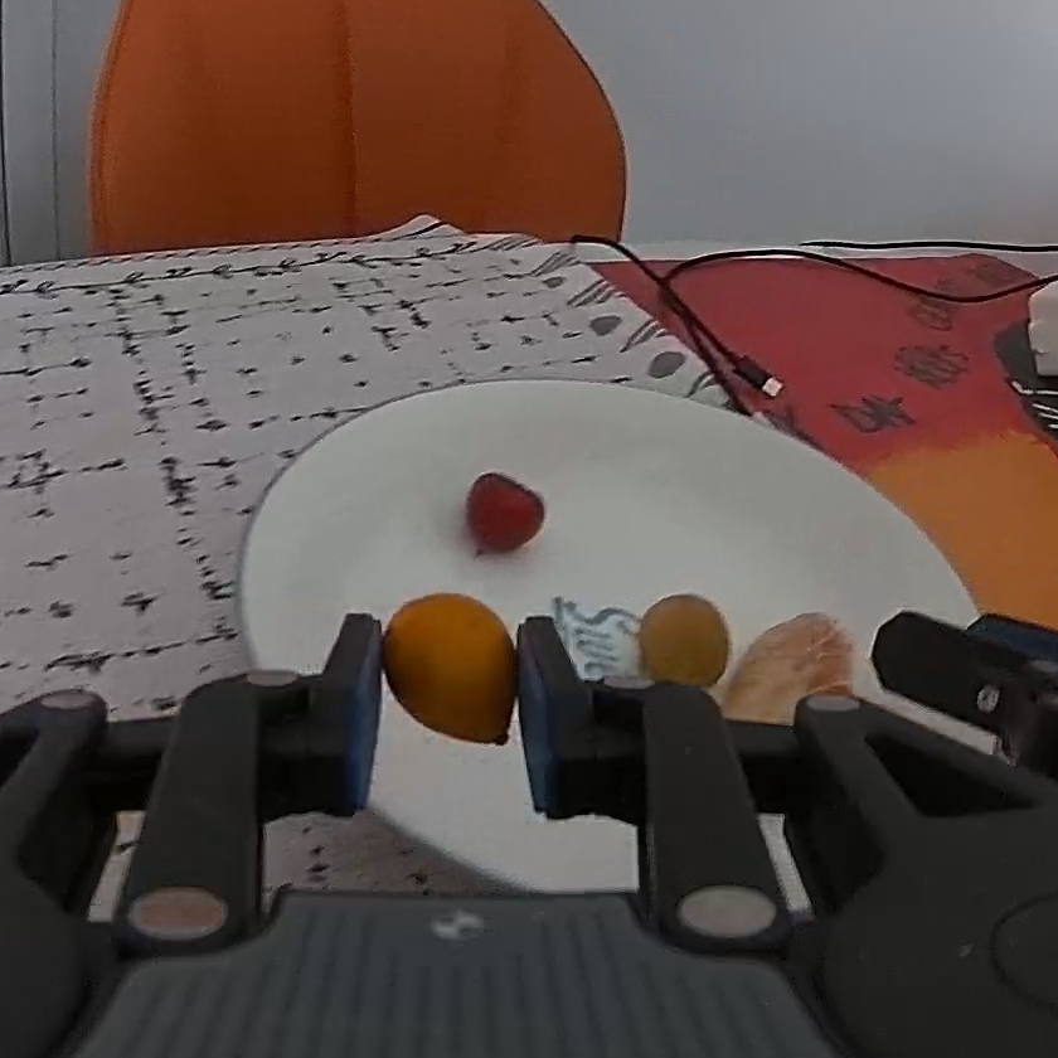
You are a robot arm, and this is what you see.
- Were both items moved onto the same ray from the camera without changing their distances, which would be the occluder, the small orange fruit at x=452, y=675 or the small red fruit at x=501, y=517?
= the small orange fruit
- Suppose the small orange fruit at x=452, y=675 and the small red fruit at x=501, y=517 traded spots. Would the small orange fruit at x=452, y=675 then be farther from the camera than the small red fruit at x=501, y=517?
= yes
